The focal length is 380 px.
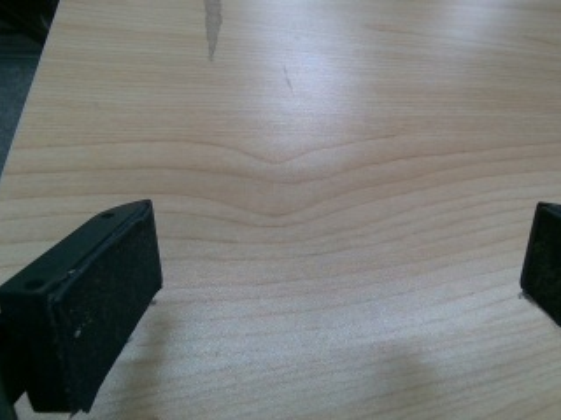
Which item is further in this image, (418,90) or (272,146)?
(418,90)

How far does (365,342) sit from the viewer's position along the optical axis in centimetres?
11.0

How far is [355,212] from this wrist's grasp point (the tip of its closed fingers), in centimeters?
2.9

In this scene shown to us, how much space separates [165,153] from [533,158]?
6.39 inches

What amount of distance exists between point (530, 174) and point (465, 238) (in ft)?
0.19

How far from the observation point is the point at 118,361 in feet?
0.33

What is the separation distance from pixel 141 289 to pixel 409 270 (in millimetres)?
85

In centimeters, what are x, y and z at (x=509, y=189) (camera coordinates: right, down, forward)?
(9.7, -0.9, 15.5)

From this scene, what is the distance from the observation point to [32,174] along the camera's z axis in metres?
0.13

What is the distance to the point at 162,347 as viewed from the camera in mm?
103

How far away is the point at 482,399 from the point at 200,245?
0.10 meters

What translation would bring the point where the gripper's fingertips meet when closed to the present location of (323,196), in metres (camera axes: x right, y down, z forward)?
(0.000, -0.007, 0.030)

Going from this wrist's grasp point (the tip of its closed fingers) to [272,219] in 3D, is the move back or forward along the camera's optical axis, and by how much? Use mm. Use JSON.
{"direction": "forward", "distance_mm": 21}

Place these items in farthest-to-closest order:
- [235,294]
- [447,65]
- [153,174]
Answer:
[447,65], [153,174], [235,294]

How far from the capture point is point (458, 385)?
106 mm

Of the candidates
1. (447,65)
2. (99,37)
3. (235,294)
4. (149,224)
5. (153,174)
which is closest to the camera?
(149,224)

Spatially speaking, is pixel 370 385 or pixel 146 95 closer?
pixel 370 385

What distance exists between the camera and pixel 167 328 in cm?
10.7

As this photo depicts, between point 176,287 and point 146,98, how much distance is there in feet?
0.28

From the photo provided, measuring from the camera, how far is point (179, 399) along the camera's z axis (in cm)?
9.7

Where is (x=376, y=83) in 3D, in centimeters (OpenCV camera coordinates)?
(4.8, -6.3, 18.7)

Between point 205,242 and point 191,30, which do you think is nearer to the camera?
point 205,242

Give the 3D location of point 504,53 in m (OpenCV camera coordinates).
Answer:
(0.136, -0.096, 0.223)

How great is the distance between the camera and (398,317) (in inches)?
4.57

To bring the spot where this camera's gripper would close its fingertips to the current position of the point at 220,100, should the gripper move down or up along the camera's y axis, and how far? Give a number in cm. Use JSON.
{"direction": "up", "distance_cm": 4.9}

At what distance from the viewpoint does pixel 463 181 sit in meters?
0.15

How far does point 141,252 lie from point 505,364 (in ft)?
0.36
